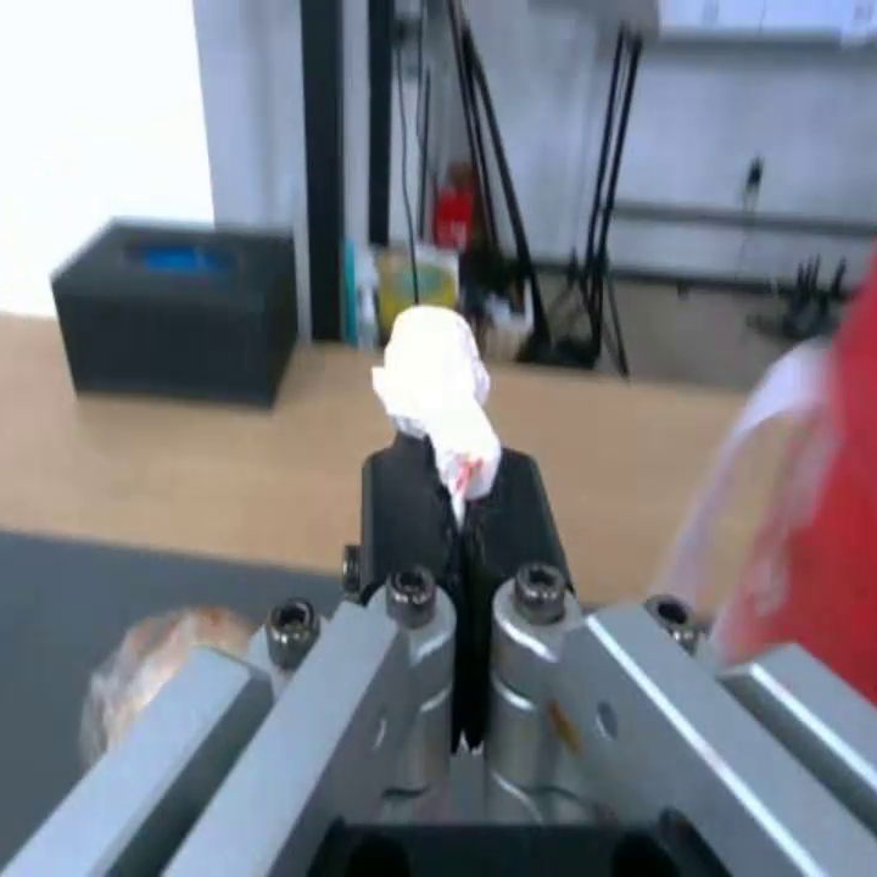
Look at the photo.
**Question:** how far the black box @ (171, 308) from the white tissue @ (430, 381)
**Answer:** 18.6 inches

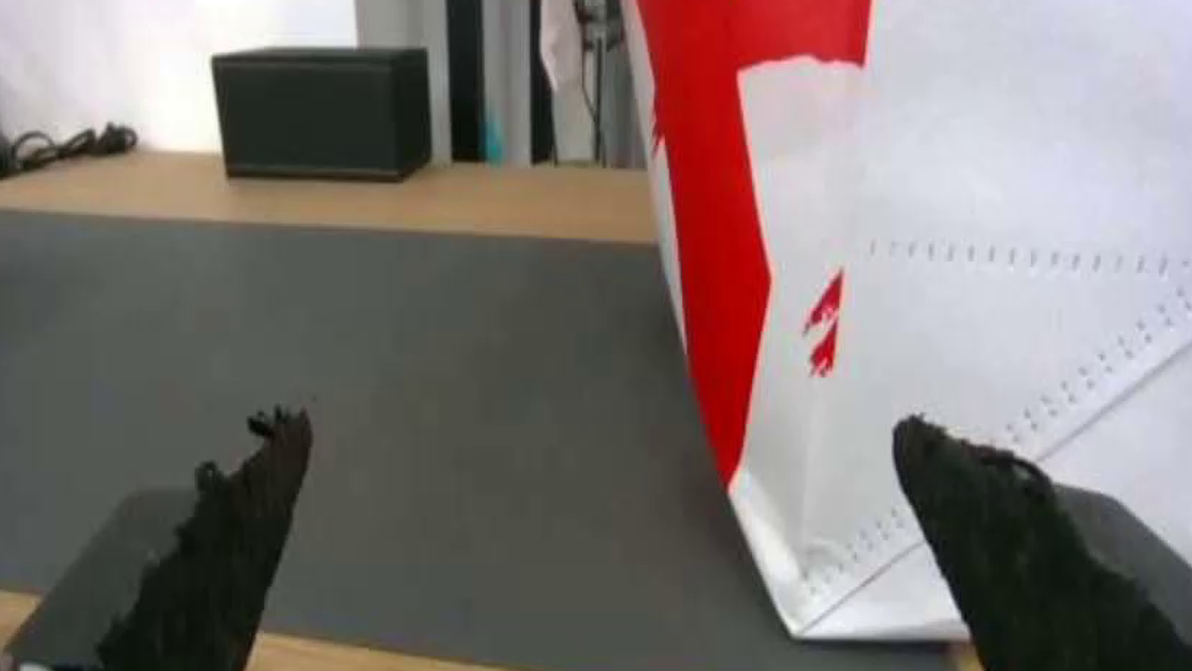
**Question:** how far the black rectangular box @ (304, 111) from the bag @ (947, 157)
**Answer:** 27.1 inches

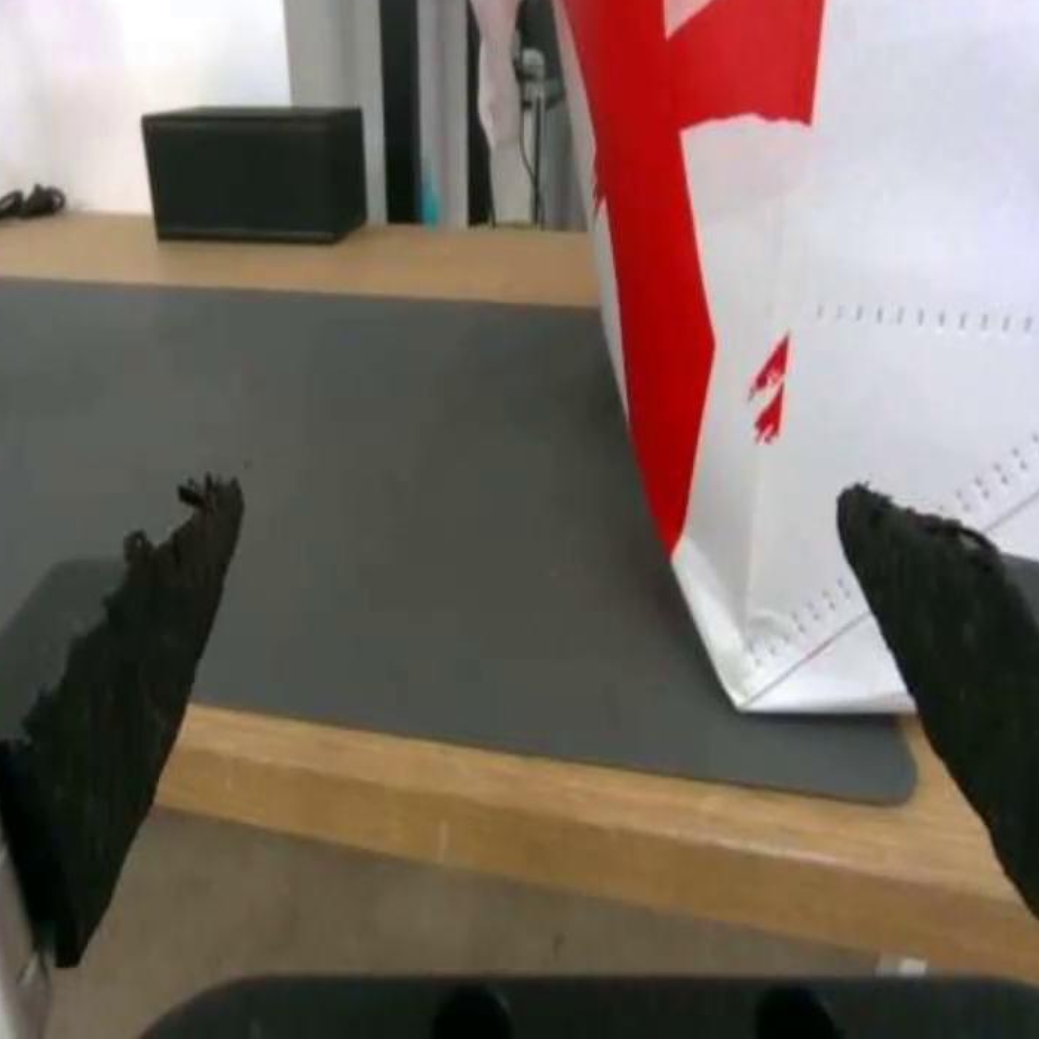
**Question:** how far the big red-and-white takeout bag @ (892, 202) from the black rectangular box @ (235, 172)
**Answer:** 27.1 inches

